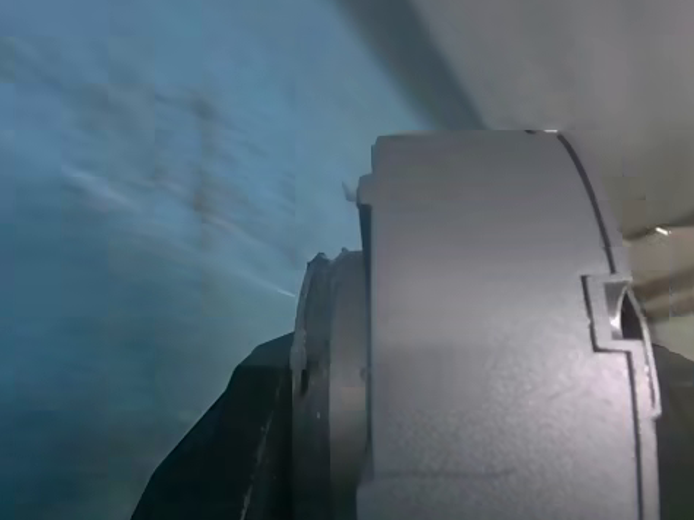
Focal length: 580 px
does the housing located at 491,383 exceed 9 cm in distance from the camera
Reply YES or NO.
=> NO
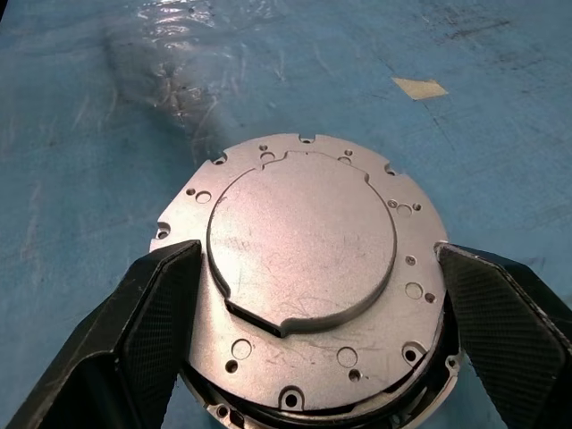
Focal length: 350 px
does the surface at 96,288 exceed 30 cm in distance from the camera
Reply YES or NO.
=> NO
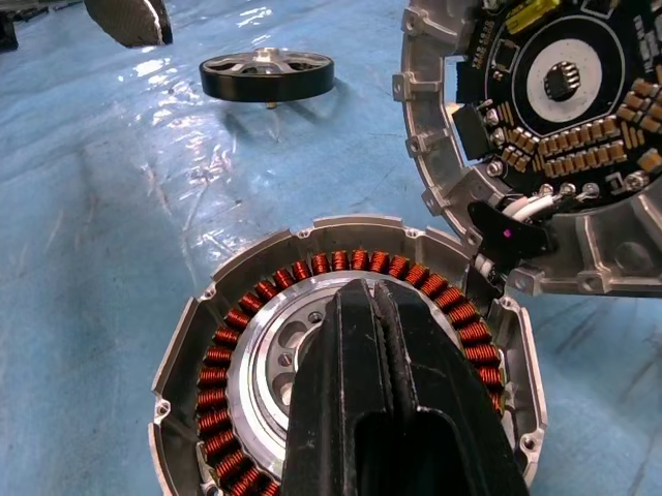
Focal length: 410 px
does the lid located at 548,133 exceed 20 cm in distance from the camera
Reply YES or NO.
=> NO
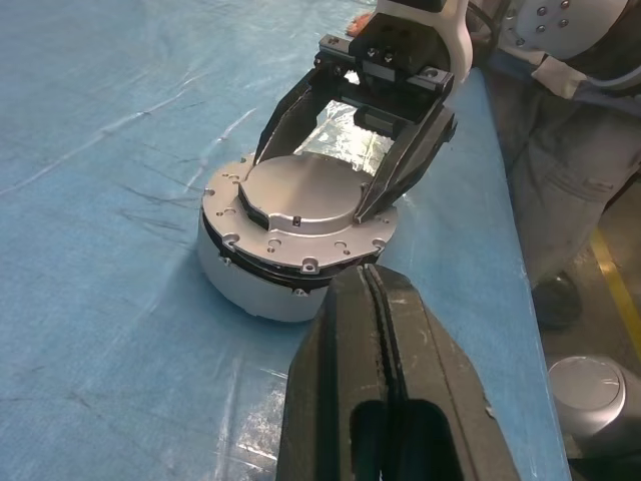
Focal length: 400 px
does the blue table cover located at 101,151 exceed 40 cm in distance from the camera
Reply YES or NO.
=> NO
